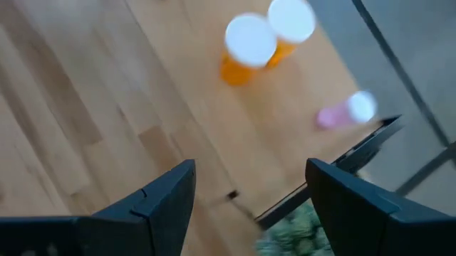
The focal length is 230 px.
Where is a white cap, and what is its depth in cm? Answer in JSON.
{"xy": [251, 40], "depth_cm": 19.6}
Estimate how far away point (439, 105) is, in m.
1.650
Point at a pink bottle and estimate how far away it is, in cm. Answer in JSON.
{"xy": [353, 111], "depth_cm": 22.5}
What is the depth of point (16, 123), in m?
0.332
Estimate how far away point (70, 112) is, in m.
0.350
